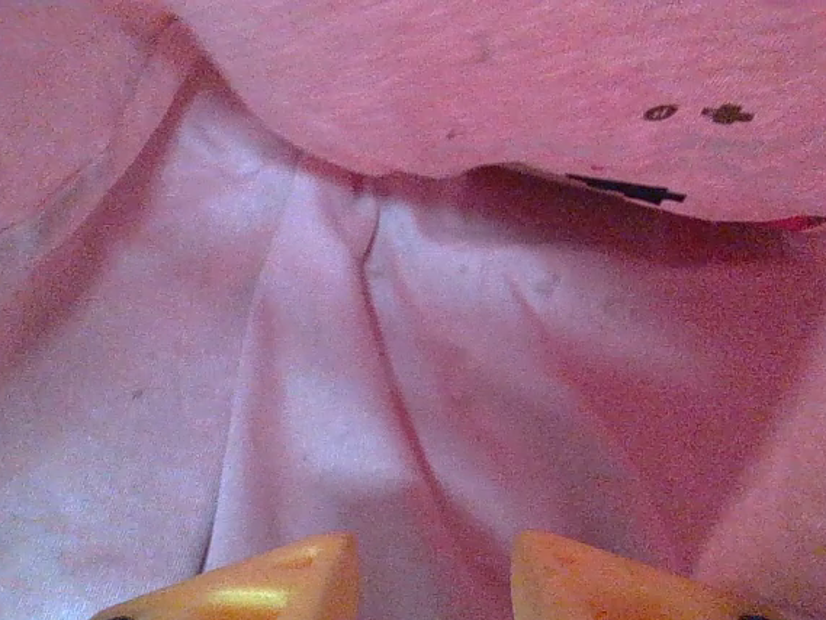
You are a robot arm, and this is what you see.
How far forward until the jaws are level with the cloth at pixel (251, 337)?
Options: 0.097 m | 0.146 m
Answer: 0.097 m
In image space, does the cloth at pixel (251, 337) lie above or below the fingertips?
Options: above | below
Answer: above
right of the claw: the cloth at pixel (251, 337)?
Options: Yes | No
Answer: No
